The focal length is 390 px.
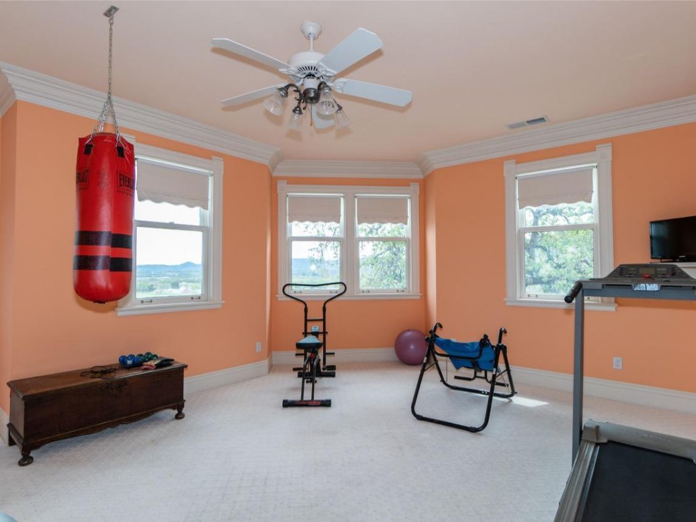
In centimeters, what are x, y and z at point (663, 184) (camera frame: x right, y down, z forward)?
(288, -70, 345)

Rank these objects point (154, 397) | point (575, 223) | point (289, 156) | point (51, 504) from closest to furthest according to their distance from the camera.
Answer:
point (51, 504), point (154, 397), point (575, 223), point (289, 156)

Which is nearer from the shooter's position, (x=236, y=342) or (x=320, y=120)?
(x=320, y=120)

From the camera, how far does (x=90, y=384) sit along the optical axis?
114 inches

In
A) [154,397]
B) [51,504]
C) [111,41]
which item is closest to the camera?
[51,504]

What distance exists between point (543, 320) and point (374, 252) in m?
2.30

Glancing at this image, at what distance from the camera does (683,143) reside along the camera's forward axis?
3355mm

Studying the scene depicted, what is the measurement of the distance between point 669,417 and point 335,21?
403 cm

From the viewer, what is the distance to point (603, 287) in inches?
86.2

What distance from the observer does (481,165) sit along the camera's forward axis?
180 inches

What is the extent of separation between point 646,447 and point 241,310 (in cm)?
379

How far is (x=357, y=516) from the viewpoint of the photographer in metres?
2.04

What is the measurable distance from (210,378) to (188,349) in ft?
1.37

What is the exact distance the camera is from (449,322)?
4766 millimetres

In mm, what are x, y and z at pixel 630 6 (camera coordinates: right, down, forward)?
(1639, -1473, 2192)

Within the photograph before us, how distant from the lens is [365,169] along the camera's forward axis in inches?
210

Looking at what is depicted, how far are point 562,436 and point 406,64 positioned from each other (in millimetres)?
3026

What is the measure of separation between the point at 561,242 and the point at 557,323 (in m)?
0.86

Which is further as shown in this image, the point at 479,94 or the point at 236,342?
the point at 236,342

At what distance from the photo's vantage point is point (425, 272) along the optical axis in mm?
5382

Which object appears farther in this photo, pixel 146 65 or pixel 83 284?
pixel 146 65

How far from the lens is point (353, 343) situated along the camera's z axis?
5.33 metres

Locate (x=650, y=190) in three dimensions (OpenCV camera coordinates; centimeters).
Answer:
(281, -65, 351)
